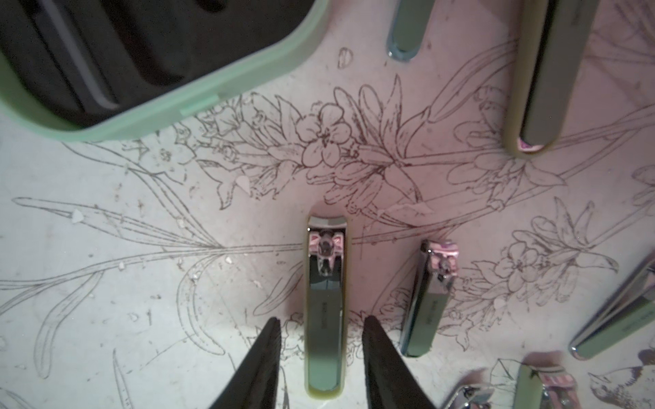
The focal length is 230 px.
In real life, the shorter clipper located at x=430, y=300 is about 5 cm long.
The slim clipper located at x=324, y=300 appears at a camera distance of 9 cm.
